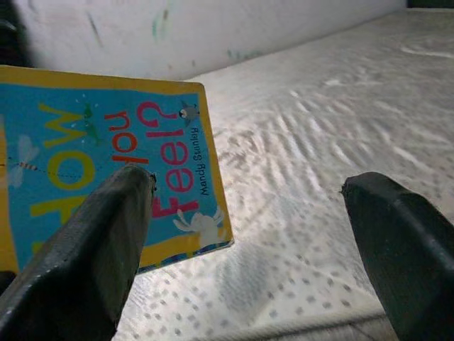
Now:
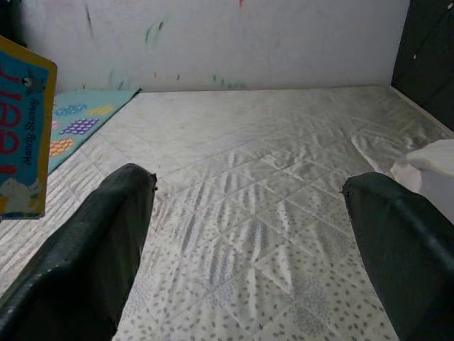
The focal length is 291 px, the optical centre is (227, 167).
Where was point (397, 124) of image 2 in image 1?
[440, 26]
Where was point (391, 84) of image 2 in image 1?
[409, 6]
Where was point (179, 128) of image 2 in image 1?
[221, 94]
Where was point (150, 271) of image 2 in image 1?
[285, 181]
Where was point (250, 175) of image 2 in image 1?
[325, 97]
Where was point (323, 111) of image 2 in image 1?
[355, 43]
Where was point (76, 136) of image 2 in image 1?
hidden
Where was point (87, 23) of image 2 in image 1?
[93, 32]
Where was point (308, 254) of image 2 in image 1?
[442, 121]
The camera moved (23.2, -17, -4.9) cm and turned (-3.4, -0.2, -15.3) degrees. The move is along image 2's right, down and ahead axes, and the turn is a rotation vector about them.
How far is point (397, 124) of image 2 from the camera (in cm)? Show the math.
Match in image 1: (440, 26)
Lens distortion: small
Without the rotation = (440, 26) rotated by (3.4, 0.2, 15.3) degrees = (480, 68)
Parallax in x = 480 − 397 = 83 px
Pixels from centre = 480 − 227 = 253 px
Depth = (focal length × move right − pixels from centre × move ahead) ÷ parallax = (291 × 23.2 − 253 × (-4.9)) ÷ 83 = (6751.2 − (-1239.7)) ÷ 83 = 7990.9 ÷ 83 = 96.3 cm
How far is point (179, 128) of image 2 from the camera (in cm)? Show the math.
Match in image 1: (221, 94)
Lens distortion: small
Without the rotation = (221, 94) rotated by (3.4, 0.2, 15.3) degrees = (244, 77)
Parallax in x = 244 − 179 = 65 px
Pixels from centre = 244 − 227 = 17 px
Depth = (focal length × move right − pixels from centre × move ahead) ÷ parallax = (291 × 23.2 − 17 × (-4.9)) ÷ 65 = (6751.2 − (-83.3)) ÷ 65 = 6834.5 ÷ 65 = 105.1 cm
